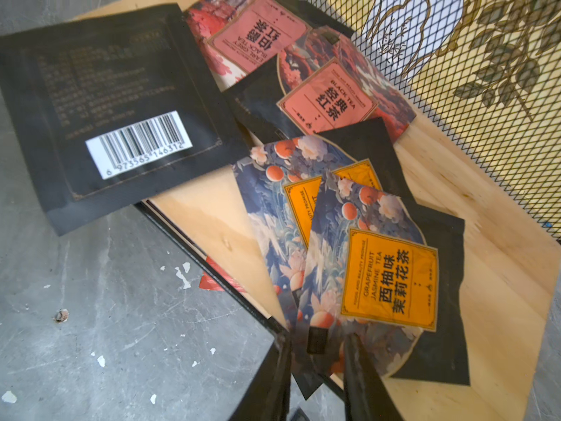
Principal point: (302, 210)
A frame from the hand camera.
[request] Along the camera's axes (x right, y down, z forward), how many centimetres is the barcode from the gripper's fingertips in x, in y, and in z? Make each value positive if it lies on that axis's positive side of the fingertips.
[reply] (-7.9, -7.4, 0.2)
